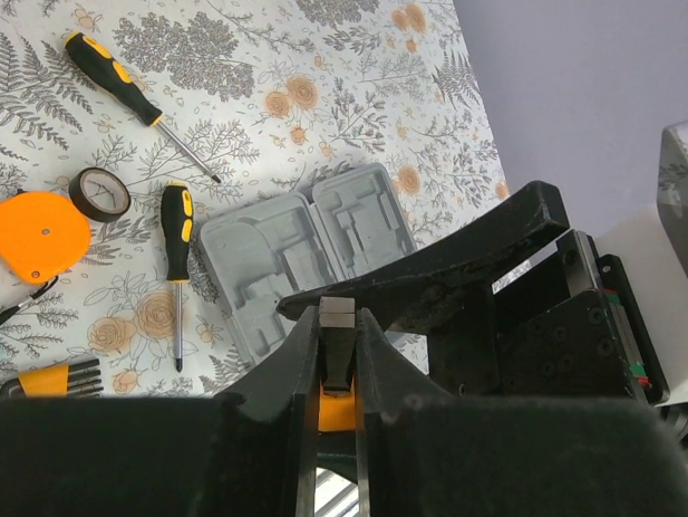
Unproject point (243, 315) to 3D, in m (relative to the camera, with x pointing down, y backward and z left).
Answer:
(0.050, -0.386, 0.089)

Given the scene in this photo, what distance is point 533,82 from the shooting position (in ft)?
2.317

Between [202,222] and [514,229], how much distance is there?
0.308 meters

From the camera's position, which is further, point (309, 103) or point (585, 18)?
point (585, 18)

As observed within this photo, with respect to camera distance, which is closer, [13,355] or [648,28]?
[13,355]

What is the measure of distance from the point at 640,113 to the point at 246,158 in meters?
0.570

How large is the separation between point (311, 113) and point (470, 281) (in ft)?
1.246

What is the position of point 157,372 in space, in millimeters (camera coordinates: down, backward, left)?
(93, -352, 152)

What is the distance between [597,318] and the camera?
0.130m

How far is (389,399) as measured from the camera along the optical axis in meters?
0.074

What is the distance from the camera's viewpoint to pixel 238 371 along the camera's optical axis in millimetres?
394

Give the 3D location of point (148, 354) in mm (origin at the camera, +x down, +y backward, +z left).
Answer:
(78, -350, 158)

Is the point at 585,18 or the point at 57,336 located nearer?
the point at 57,336

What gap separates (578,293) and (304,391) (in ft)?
0.345

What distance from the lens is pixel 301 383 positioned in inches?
3.27

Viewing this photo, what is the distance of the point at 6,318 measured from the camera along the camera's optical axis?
0.293 m

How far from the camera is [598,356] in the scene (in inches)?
5.02

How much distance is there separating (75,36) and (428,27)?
1.673 feet

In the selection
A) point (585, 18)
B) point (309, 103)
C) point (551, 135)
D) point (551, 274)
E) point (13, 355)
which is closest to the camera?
point (551, 274)

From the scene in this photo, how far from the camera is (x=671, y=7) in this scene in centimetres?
56.5

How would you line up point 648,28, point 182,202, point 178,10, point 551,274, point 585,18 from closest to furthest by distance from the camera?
point 551,274
point 182,202
point 178,10
point 648,28
point 585,18

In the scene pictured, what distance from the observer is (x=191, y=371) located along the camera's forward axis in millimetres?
368

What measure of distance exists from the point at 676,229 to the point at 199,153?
37.1 centimetres
